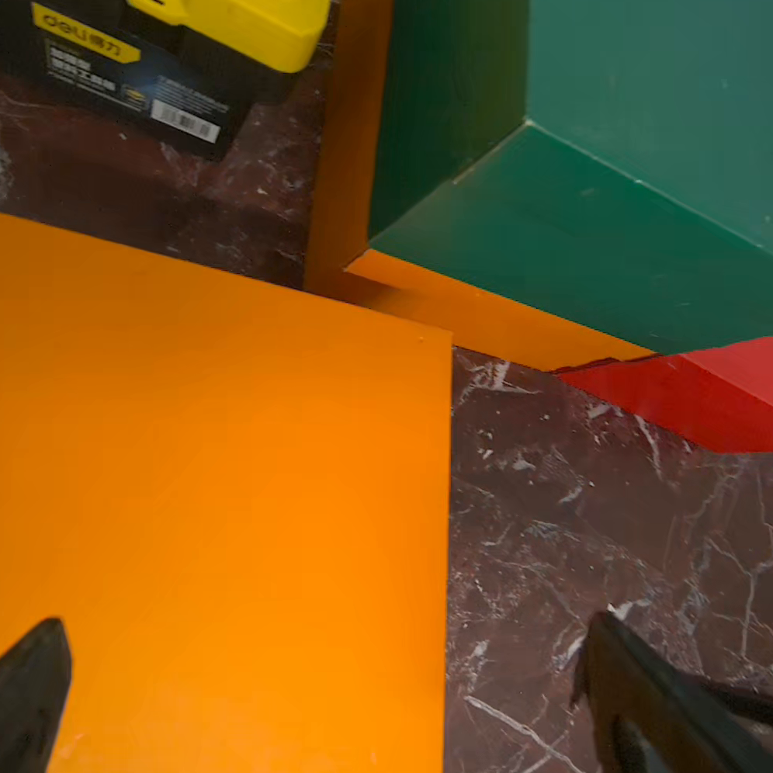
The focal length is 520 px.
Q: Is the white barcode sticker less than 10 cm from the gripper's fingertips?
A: No
